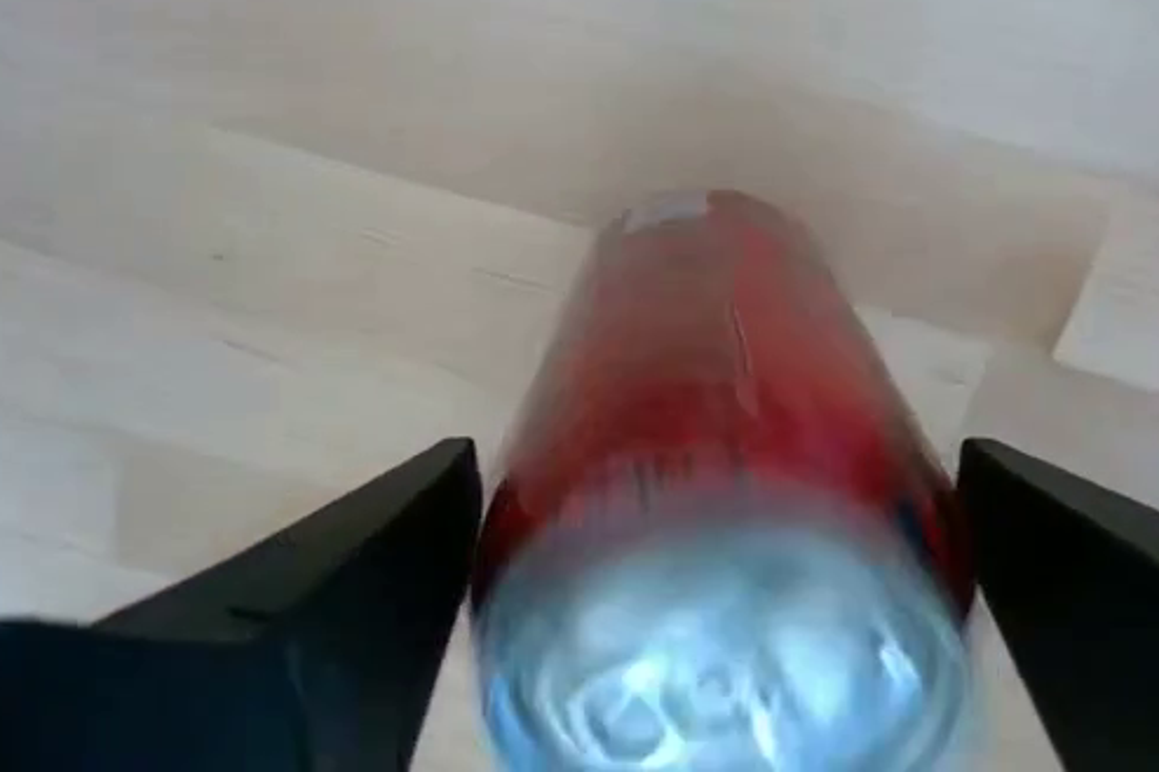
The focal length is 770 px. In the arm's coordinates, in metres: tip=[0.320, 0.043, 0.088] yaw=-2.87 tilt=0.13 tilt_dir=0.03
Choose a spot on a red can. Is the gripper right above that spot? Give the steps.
Red can: at (719, 374)
Where the gripper would land: (734, 481)
Error right in the picture ≈ -0.003 m
Error up in the picture ≈ 0.016 m
Picture right, in the arm's axes = (cos(yaw), sin(yaw)) = (cos(-2.87), sin(-2.87)) = (-0.963, -0.268)
Picture up, in the arm's axes = (-sin(yaw), cos(yaw)) = (0.268, -0.963)
Move = error right * picture right + error up * picture up = -0.003 * (-0.963, -0.268) + 0.016 * (0.268, -0.963) = (0.007, -0.015) m
Target = tip + move = (0.320, 0.043) + (0.007, -0.015) = (0.327, 0.028) m
Distance to move = sqrt(0.007^2 + (-0.015)^2) = 0.017 m
Lined up (within 0.02 m)? 0.017 < 0.02, so yes
